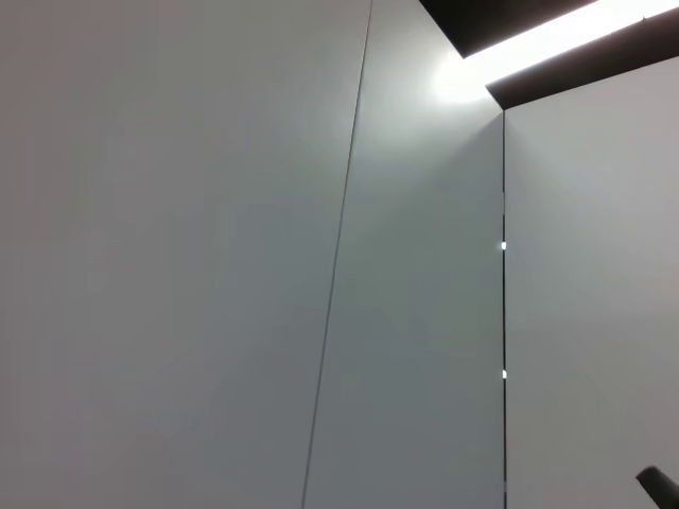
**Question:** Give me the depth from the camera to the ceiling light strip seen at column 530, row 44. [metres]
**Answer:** 2.859m from the camera.

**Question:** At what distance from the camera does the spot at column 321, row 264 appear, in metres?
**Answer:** Somewhere near 0.678m.

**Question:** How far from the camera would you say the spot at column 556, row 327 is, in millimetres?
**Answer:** The spot at column 556, row 327 sits about 971mm away.

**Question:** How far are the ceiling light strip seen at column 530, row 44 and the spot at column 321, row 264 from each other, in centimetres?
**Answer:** The distance is about 253.5cm.

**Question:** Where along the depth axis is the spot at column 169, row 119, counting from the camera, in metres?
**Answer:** About 0.546m from the camera.

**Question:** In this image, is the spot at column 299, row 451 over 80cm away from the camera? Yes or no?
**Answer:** no

